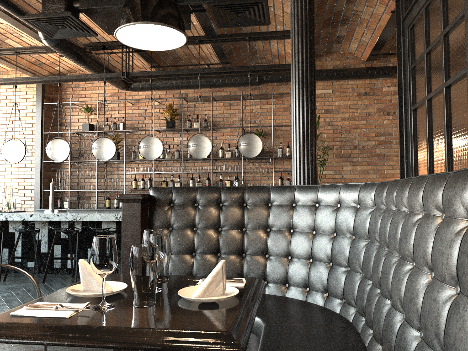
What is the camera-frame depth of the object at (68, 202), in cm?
800.7
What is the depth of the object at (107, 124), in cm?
798.4
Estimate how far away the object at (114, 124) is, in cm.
796.1
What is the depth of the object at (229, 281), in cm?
176.7
